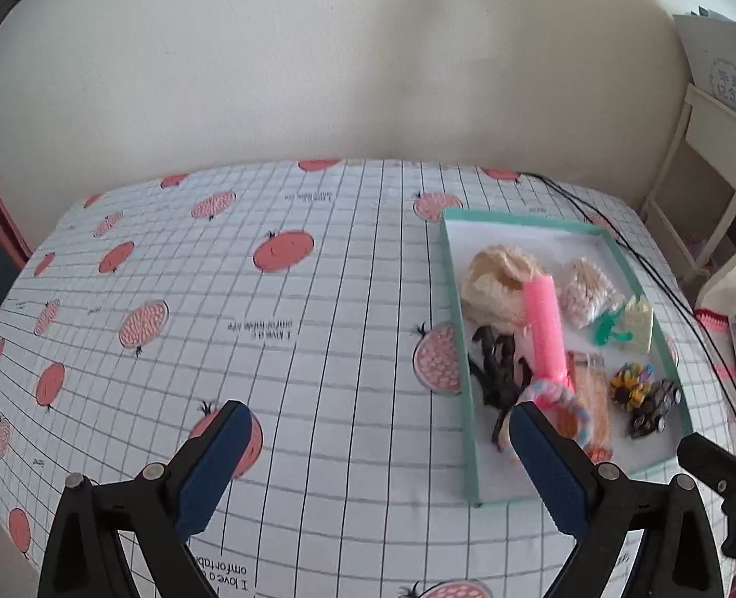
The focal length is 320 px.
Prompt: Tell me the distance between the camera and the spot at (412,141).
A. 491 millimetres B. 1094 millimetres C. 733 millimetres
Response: A

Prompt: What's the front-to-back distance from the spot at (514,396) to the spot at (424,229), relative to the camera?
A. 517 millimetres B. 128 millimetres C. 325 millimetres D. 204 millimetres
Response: B

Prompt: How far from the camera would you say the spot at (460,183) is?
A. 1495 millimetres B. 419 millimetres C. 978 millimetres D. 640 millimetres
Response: B

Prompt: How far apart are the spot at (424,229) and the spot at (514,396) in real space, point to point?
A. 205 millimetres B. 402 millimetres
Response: A

